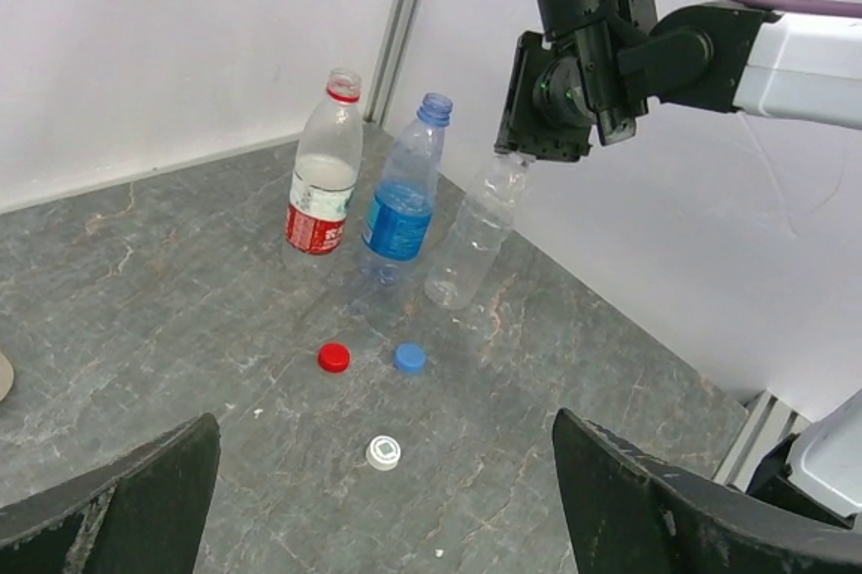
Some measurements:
In three-dimensional space, how far apart are the bottle at (405, 195) and the label at (315, 210)?
The distance is about 95 mm.

Tell me how wide the bottle at (405, 195) is.
The bottle at (405, 195): about 58 mm.

How far off is the label at (315, 210) from whoever took this picture?
Close to 588 mm.

wondering how long the bottle at (405, 195) is
215 mm, roughly.

